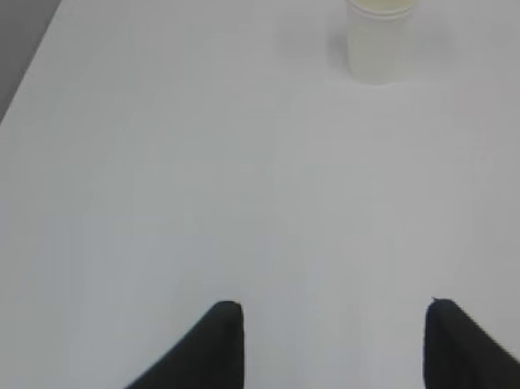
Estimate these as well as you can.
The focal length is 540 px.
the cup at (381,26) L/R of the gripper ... right
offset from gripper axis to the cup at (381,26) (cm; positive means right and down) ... (4, -4)
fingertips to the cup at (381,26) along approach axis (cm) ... 40
